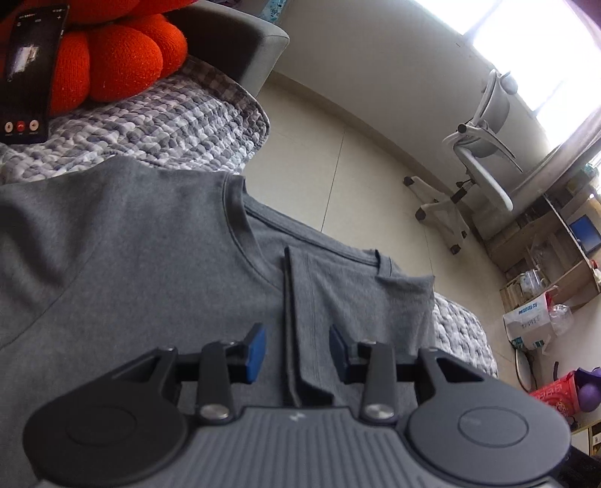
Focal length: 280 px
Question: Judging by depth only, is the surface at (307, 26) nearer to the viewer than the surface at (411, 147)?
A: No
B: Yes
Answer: B

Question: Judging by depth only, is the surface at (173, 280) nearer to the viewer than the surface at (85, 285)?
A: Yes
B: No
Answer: B

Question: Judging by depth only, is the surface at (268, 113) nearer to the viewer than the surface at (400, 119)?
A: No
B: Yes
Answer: B

